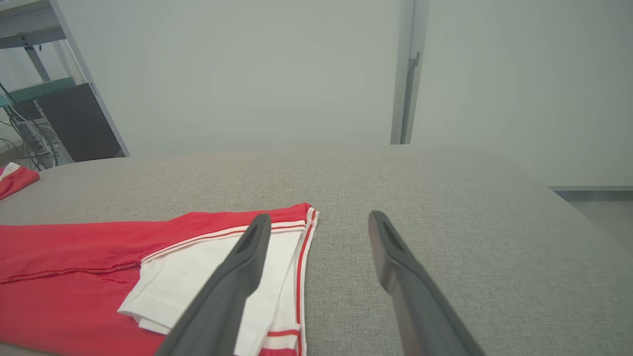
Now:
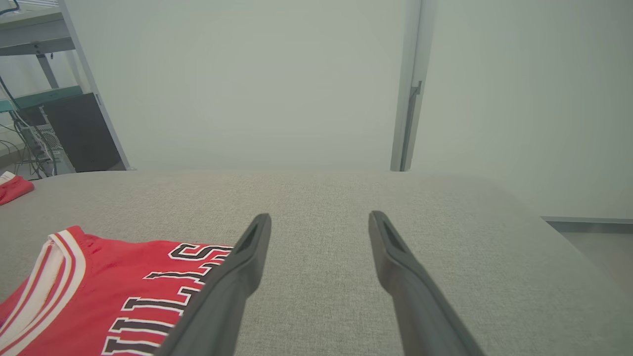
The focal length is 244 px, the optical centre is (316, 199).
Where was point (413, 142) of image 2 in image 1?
[412, 116]
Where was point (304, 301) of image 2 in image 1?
[314, 262]
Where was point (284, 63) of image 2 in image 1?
[278, 39]
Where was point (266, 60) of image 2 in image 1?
[261, 37]
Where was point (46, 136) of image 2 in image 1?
[43, 130]
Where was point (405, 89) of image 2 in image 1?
[403, 61]
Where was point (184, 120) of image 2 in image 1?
[181, 104]
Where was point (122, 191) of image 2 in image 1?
[128, 174]
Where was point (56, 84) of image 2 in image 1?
[47, 77]
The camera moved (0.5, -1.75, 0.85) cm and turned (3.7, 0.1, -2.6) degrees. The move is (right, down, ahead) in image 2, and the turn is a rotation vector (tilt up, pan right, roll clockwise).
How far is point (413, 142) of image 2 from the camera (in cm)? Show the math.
Same point in image 1: (412, 116)
Lens distortion: small
Without the rotation = (412, 116) rotated by (-3.7, -0.1, 2.6) degrees = (413, 138)
Disparity in y = 138 - 142 = -4 px, too small to triangulate
Estimated depth ≈ 74.6 cm
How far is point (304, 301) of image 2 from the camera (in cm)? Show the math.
Same point in image 1: (314, 262)
Lens distortion: small
Without the rotation = (314, 262) rotated by (-3.7, -0.1, 2.6) degrees = (310, 279)
Disparity in y = 279 - 301 = -22 px
Pixels from centre = 279 - 199 = 80 px
Depth = (focal length × move down - pixels from centre × move ahead) / disparity = (244 × (-1.75) - 80 × 0.85) / (-22) = (-427 - 68) / (-22) = -495 / (-22) = 22.5 cm
